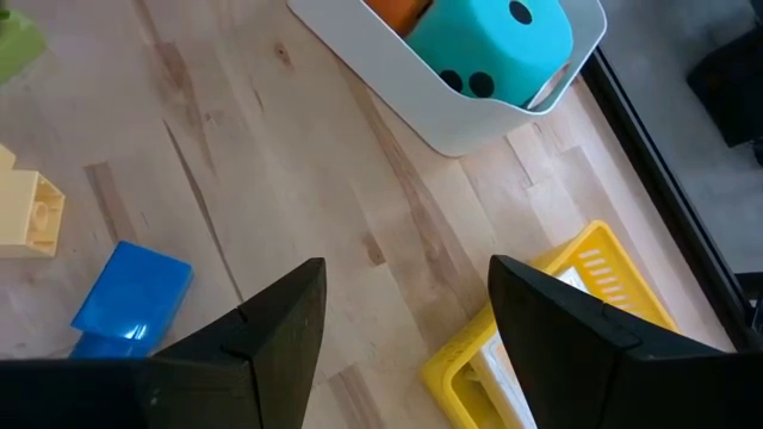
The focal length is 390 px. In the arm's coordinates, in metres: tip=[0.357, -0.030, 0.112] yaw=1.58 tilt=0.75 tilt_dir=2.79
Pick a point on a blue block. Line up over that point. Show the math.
Blue block: pixel (131, 298)
Going straight down, the gripper lands at: (329, 313)
Offset right in the image ~ -0.092 m
Offset up in the image ~ 0.001 m
Image right, in the arm's axes = (cos(yaw), sin(yaw)) = (cos(1.58), sin(1.58)) = (-0.009, 1.000)
Image up, in the arm's axes = (-sin(yaw), cos(yaw)) = (-1.000, -0.009)
Move = offset right * image right + offset up * image up = -0.092 * (-0.009, 1.000) + 0.001 * (-1.000, -0.009) = (0.000, -0.092) m
Target = tip + move = (0.357, -0.030) + (0.000, -0.092) = (0.357, -0.122) m
Length of the move = sqrt(0.000**2 + (-0.092)**2) = 0.092 m
Lined up before the move (within 0.02 m)? 0.092 >= 0.02, so no
